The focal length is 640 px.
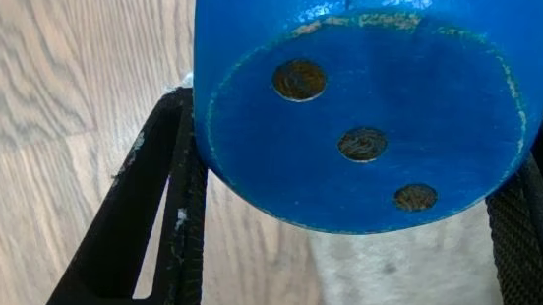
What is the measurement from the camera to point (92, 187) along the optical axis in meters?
0.60

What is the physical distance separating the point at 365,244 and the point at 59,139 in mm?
294

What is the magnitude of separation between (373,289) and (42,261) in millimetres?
307

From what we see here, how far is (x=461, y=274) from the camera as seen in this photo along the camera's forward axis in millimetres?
554

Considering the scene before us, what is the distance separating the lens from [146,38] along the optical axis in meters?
0.58

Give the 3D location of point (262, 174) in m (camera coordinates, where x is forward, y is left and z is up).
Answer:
(0.108, 0.002, -0.004)

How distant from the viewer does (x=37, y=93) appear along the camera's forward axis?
0.59 m

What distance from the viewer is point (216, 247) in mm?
587

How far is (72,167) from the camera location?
59.8 cm

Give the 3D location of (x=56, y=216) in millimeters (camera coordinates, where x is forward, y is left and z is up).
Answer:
(604, 200, -59)

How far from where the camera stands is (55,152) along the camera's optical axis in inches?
23.56

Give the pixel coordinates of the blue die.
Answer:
[372, 31]

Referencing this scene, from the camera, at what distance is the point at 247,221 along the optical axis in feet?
1.90
